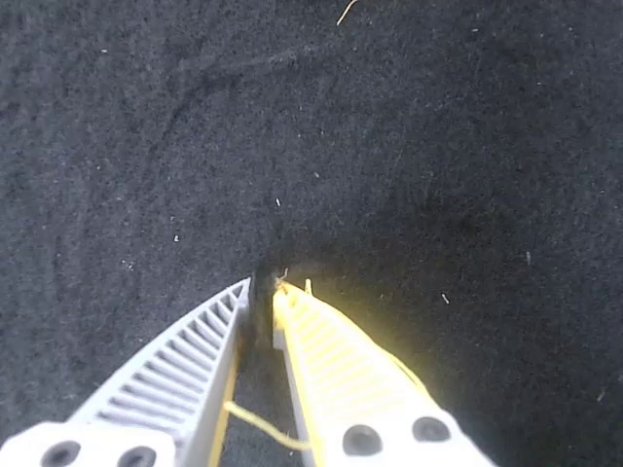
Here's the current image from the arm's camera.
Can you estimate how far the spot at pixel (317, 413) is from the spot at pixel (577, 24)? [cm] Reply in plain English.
Measured point to point, the spot at pixel (577, 24) and the spot at pixel (317, 413) are 15.3 centimetres apart.
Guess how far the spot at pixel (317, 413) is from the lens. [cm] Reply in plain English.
The camera is separated from the spot at pixel (317, 413) by 8.5 centimetres.
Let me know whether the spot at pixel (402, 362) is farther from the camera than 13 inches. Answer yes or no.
No.
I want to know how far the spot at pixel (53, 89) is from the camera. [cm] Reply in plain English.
Along the camera's viewing axis, the spot at pixel (53, 89) is 15.3 centimetres out.
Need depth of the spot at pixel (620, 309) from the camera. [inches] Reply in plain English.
The camera sees the spot at pixel (620, 309) at a depth of 5.4 inches.
